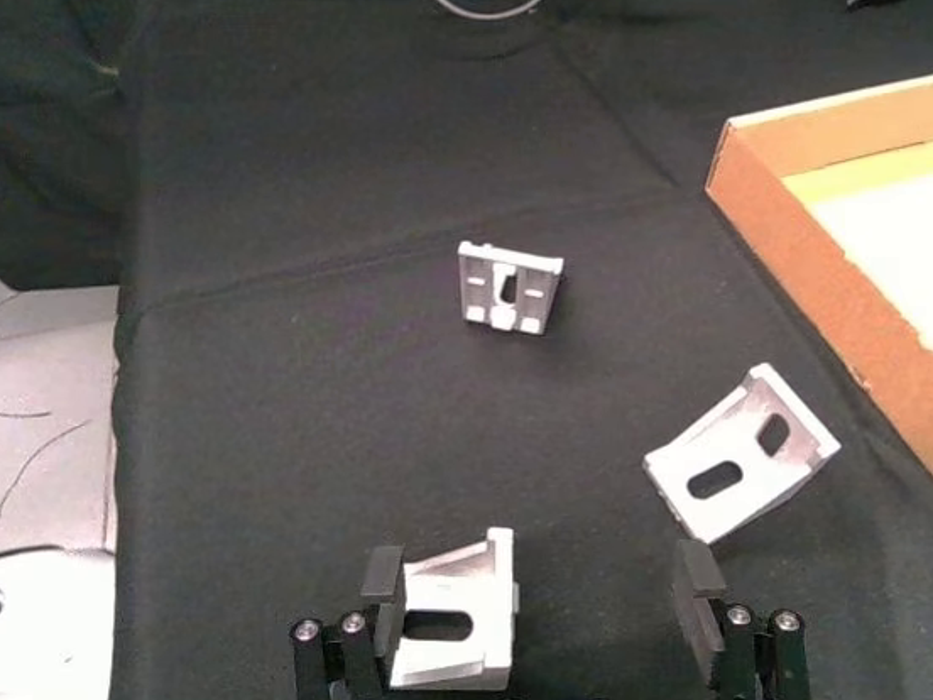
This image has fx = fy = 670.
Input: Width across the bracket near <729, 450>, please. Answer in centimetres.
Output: roughly 3.6 centimetres
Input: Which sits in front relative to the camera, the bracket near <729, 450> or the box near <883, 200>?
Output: the bracket
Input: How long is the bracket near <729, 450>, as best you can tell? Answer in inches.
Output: roughly 2.2 inches
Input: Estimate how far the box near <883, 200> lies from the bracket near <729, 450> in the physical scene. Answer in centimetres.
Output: roughly 17.9 centimetres
